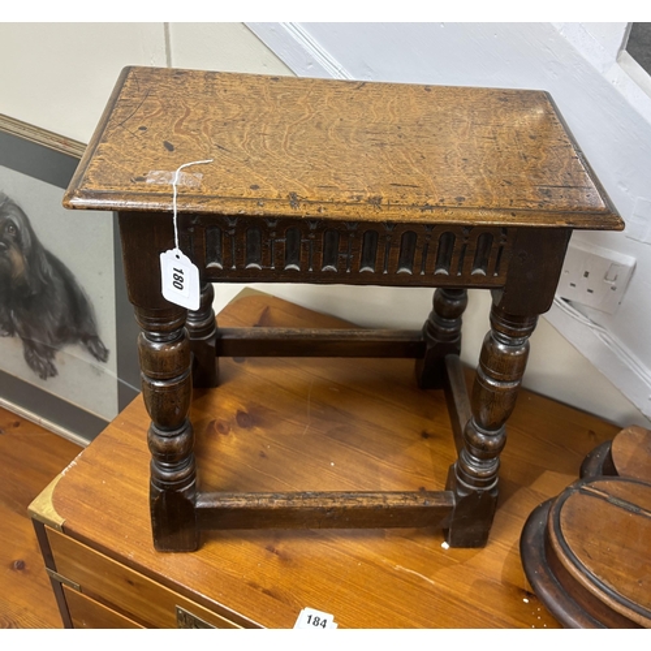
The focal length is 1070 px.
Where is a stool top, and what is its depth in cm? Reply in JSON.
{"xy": [337, 152], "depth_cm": 87.6}
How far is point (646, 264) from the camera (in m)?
1.083
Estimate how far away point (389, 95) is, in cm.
97.8
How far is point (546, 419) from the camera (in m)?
1.196
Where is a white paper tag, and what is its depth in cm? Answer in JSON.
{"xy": [180, 279], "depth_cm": 84.2}
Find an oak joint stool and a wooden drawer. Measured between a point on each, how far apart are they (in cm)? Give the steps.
Oak joint stool: pixel (337, 232), depth ≈ 84.9 cm
Wooden drawer: pixel (121, 593), depth ≈ 105.5 cm
Difference across the image ≈ 39.7 cm
Depth difference = 105.5 - 84.9 = 20.6 cm
Distance = √(difference across the image² + depth difference²) = √(39.7² + 20.6²) = 44.7 cm
